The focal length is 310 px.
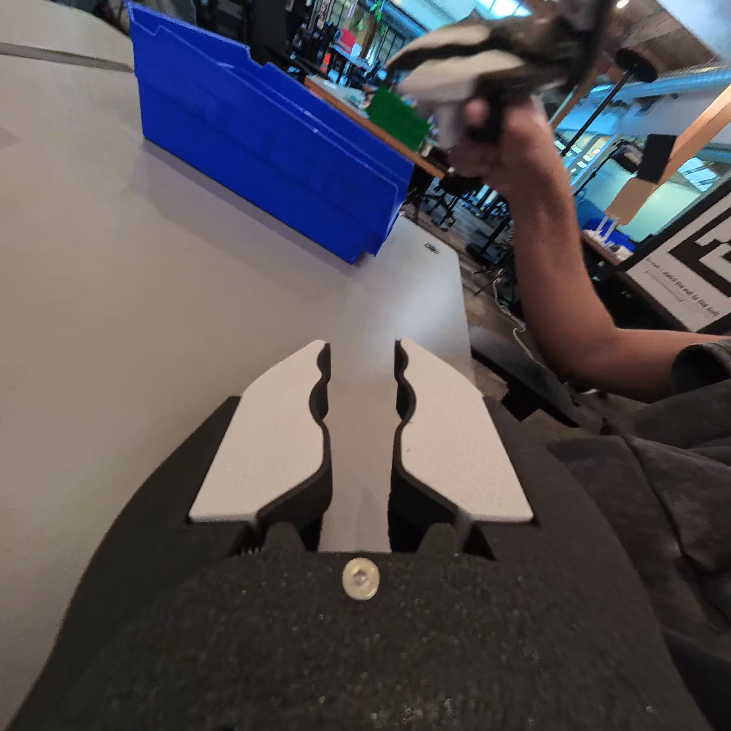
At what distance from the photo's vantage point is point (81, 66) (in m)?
0.374

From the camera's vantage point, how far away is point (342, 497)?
0.178 m

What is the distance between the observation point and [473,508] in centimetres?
6.3

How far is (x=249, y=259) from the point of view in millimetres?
286

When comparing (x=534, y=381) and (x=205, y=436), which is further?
(x=534, y=381)

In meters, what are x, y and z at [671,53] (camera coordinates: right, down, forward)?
(4.081, -4.157, 4.086)

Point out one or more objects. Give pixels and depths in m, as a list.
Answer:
- framed marker sign (704, 269): 0.562 m
- table (158, 316): 0.198 m

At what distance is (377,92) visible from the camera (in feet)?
4.448

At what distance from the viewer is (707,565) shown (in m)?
0.196

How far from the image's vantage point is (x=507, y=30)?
0.822 ft

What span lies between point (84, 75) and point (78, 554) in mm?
531

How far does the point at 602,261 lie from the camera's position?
6.347 ft

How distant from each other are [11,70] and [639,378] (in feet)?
2.403

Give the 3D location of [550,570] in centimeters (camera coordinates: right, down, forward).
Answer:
(3.2, 3.6, 5.4)

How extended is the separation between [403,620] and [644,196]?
8.721 feet

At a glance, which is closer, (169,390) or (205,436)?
(205,436)

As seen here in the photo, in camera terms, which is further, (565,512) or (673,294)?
(673,294)

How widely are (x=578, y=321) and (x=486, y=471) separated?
383 millimetres
